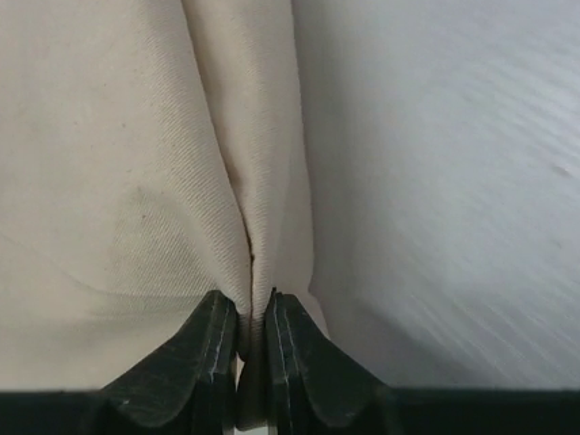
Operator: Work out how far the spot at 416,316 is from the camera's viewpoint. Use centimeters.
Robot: I'd estimate 14.4 cm.
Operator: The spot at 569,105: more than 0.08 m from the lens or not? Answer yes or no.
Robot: Yes.
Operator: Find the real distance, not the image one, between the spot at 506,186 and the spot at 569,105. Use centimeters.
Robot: Just about 2.2 cm.
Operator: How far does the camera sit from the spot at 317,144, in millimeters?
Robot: 171 mm, roughly.
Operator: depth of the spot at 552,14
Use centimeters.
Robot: That's 12.8 cm.
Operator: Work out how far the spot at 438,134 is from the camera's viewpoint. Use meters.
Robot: Looks like 0.144 m.
